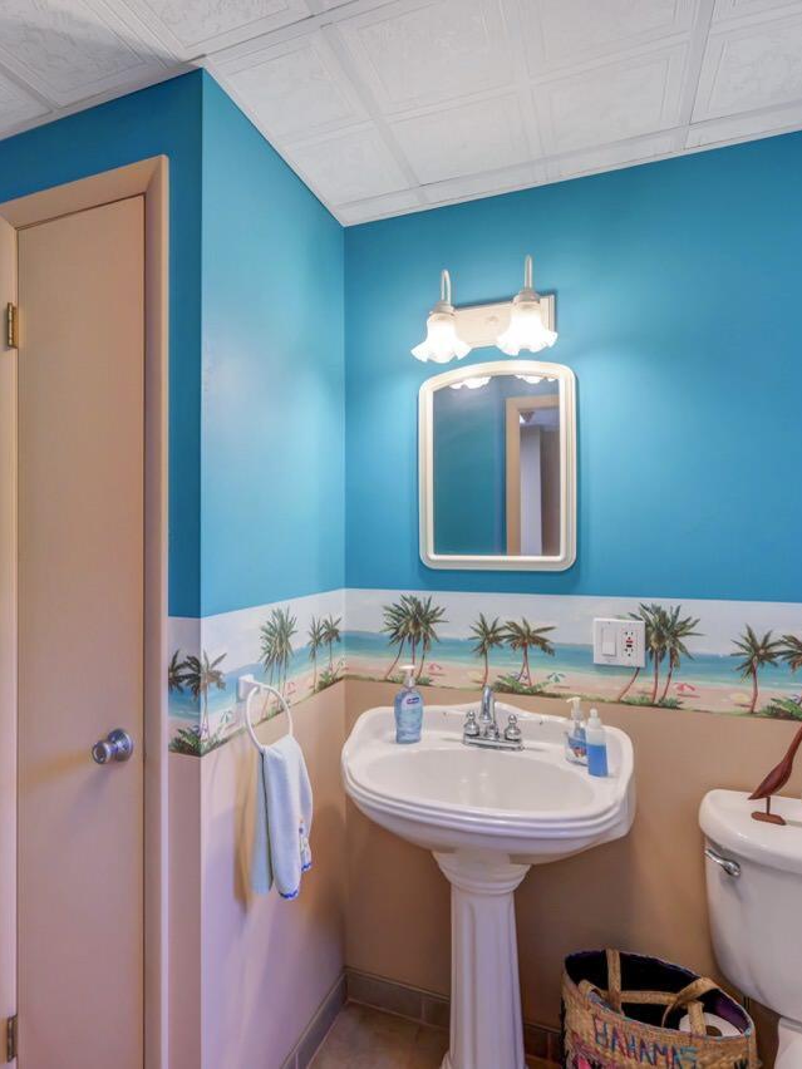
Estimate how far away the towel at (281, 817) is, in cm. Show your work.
Endpoints: (291, 734), (280, 896)
Physical size ≈ 35.0 cm
Size in pixels = sqrt((291 - 280)^2 + (896 - 734)^2) = 162 px
Focal length ≈ 620 px
Distance = focal length * physical size / size in pixels = 620 * 35.0 / 162 = 134.0 cm
